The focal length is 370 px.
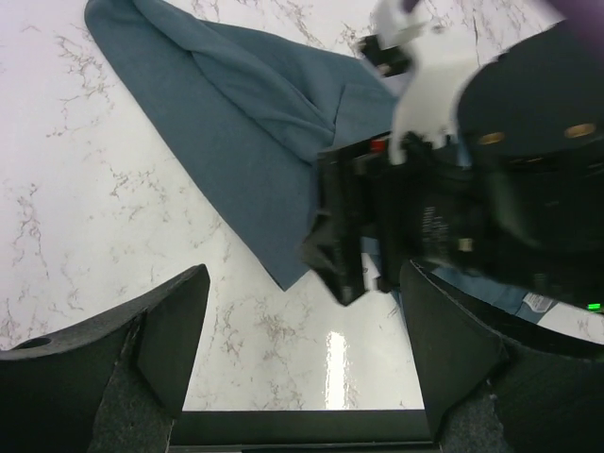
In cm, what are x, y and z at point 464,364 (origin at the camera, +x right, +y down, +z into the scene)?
(3.8, 3.3, 9.0)

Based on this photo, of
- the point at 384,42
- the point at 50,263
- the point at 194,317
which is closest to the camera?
the point at 194,317

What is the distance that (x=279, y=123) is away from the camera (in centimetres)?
40.7

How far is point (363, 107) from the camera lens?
0.444 meters

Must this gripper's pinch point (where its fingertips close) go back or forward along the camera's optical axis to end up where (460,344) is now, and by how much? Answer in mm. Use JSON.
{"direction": "back", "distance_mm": 57}

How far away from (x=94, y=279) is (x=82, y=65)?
224 millimetres

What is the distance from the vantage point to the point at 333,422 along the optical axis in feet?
1.169

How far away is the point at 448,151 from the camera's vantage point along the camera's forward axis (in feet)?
0.701

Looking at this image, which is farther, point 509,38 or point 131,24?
point 509,38

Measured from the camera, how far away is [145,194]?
0.365m

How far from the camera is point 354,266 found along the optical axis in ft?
0.762

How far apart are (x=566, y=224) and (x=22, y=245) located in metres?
0.403

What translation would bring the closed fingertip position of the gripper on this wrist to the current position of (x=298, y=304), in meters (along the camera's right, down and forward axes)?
(-0.007, 0.059, 0.224)

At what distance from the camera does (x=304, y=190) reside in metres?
0.402

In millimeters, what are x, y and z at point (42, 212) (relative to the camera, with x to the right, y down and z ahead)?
(-246, -14, 340)

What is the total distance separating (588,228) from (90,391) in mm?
145

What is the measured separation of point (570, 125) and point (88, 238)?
0.372 metres

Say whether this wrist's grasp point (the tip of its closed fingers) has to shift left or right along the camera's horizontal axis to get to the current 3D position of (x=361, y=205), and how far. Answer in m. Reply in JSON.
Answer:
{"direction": "right", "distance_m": 0.034}

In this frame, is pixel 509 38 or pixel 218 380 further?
pixel 509 38

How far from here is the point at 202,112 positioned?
0.398m

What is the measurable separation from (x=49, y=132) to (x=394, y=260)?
35.2 cm

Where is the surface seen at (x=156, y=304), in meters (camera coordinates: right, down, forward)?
(-0.041, 0.021, 0.100)

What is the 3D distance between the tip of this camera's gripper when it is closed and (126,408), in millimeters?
81

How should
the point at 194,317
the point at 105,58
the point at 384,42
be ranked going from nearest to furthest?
1. the point at 194,317
2. the point at 384,42
3. the point at 105,58

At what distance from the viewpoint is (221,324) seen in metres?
0.353

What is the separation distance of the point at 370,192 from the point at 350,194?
0.043 feet

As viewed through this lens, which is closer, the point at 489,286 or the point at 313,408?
the point at 313,408
